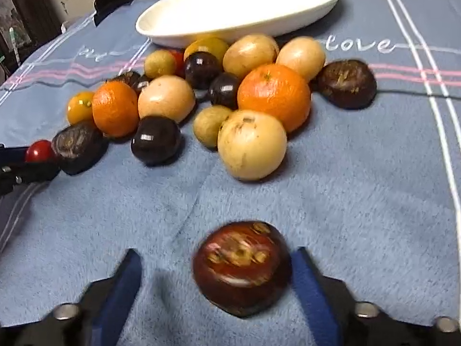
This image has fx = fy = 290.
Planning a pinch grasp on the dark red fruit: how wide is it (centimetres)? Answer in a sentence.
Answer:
The real width of the dark red fruit is roughly 4.0 cm.
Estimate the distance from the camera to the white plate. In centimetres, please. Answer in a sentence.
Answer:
The camera is separated from the white plate by 36.3 cm.
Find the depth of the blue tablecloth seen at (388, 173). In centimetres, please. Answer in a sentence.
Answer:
The photo places the blue tablecloth at a depth of 14.0 cm.
